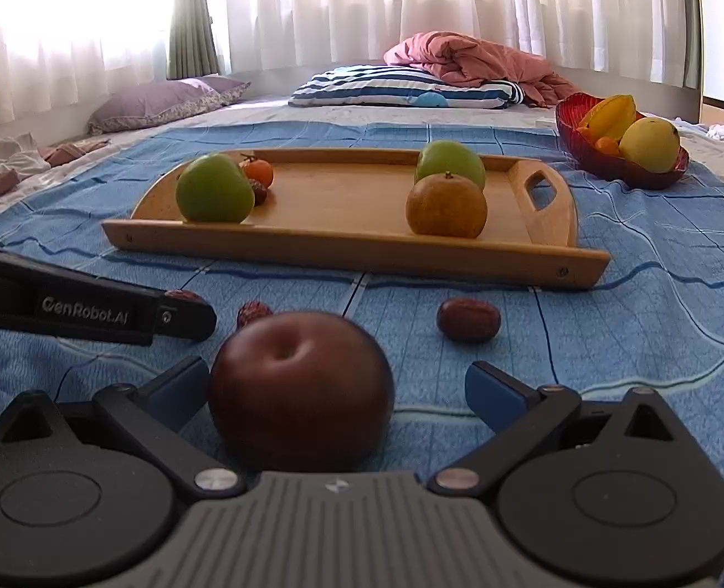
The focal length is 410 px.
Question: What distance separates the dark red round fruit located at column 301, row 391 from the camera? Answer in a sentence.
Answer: From the viewpoint of this photo, the dark red round fruit located at column 301, row 391 is 10.8 cm away.

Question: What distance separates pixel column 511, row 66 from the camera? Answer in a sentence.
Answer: From the viewpoint of this photo, pixel column 511, row 66 is 112.6 cm away.

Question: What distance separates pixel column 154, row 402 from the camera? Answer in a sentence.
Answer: From the viewpoint of this photo, pixel column 154, row 402 is 9.2 cm away.

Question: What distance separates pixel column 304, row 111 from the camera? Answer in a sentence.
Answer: From the viewpoint of this photo, pixel column 304, row 111 is 109.9 cm away.

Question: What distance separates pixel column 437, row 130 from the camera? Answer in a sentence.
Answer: From the viewpoint of this photo, pixel column 437, row 130 is 63.6 cm away.

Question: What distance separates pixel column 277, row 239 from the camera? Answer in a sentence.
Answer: From the viewpoint of this photo, pixel column 277, row 239 is 26.6 cm away.

